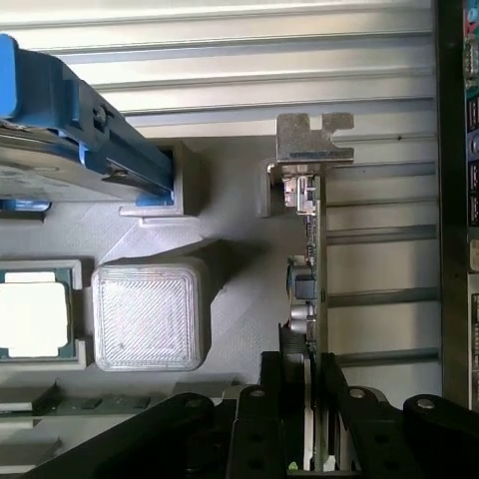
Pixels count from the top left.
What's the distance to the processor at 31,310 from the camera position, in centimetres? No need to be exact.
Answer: Roughly 22 cm.
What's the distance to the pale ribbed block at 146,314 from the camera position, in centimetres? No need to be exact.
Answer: Roughly 10 cm.
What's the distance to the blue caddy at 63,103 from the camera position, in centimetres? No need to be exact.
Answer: Roughly 9 cm.
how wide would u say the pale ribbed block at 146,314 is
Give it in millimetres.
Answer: Roughly 29 mm.
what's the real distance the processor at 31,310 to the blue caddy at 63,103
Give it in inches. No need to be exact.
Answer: Roughly 7 in.
